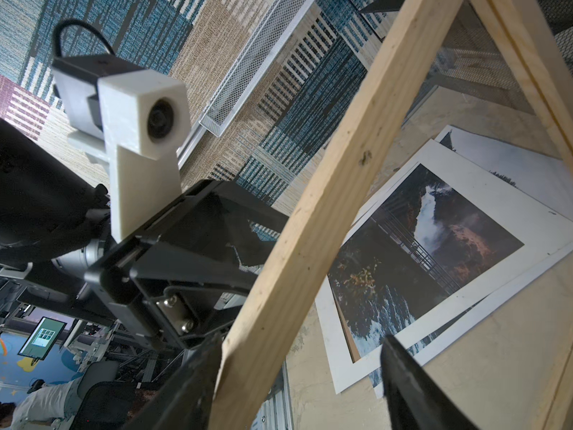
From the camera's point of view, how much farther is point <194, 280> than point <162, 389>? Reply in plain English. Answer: Point <194, 280> sits deeper in the scene than point <162, 389>, by 2.1 inches.
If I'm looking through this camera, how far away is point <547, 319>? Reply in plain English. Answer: Seen from the camera, point <547, 319> lies at a depth of 9.9 inches.
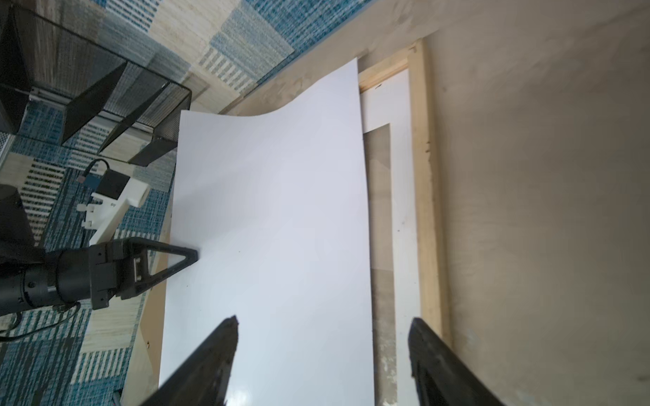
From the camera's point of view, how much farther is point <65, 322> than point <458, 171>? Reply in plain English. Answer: Point <65, 322> sits deeper in the scene than point <458, 171>, by 17.2 inches.
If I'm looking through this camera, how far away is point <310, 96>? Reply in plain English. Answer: Seen from the camera, point <310, 96> lies at a depth of 12.8 inches.
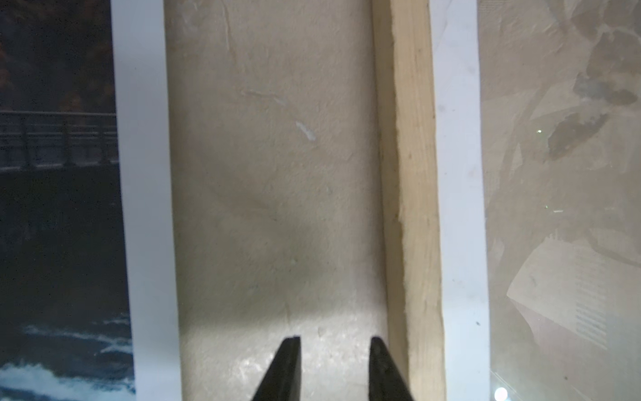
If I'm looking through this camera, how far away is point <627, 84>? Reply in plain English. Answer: Seen from the camera, point <627, 84> lies at a depth of 5.1 inches.
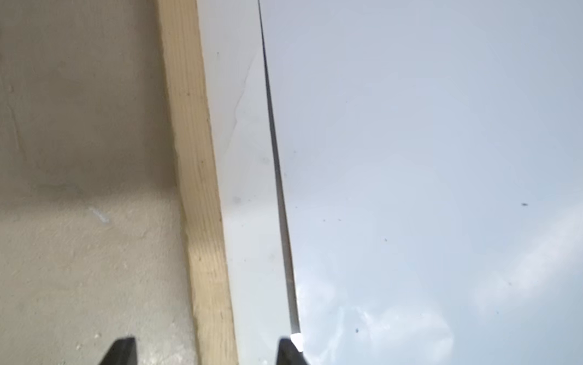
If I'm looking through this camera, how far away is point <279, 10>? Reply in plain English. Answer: Seen from the camera, point <279, 10> lies at a depth of 5.8 inches.
